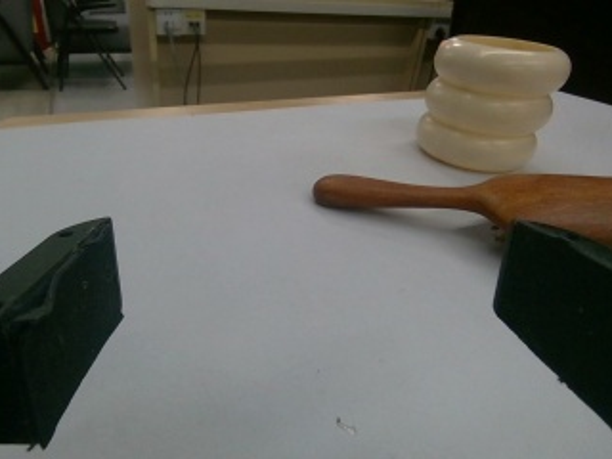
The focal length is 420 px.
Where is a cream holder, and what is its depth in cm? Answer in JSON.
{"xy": [488, 100], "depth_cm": 33.4}
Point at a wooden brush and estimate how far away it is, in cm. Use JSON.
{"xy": [611, 209], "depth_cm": 22.6}
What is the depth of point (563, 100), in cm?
60.7
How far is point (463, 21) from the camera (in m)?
1.326
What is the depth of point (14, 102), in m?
2.702
